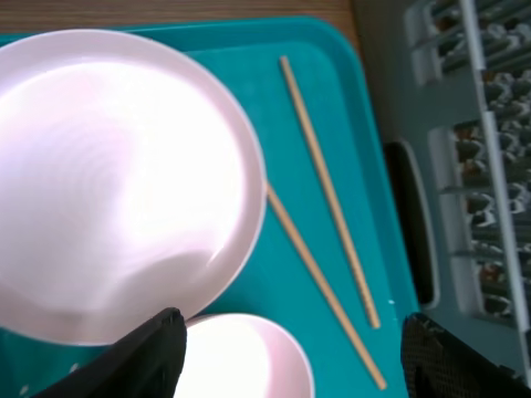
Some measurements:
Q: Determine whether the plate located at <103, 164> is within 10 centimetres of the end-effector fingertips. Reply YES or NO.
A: NO
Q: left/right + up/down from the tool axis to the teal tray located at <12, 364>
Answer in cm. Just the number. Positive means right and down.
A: [-16.2, 10.3]
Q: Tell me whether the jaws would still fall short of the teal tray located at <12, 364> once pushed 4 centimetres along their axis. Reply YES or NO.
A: YES
